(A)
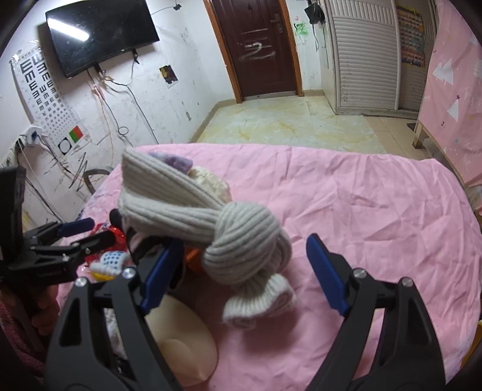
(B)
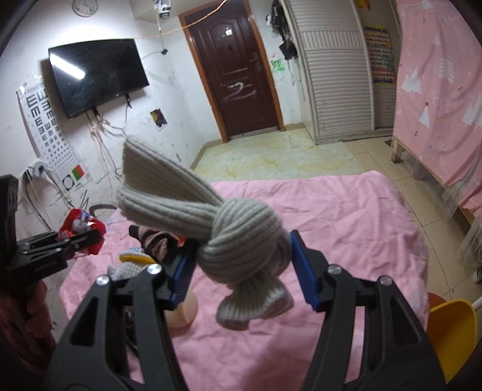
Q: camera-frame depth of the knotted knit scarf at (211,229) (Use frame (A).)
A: approximately 9.8 cm
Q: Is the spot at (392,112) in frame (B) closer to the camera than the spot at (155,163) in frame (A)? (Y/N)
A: N
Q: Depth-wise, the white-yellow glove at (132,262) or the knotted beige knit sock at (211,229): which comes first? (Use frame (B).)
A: the knotted beige knit sock
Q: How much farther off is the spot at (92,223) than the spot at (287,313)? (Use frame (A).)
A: approximately 8.8 cm
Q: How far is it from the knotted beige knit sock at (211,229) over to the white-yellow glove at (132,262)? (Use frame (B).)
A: approximately 15.5 cm
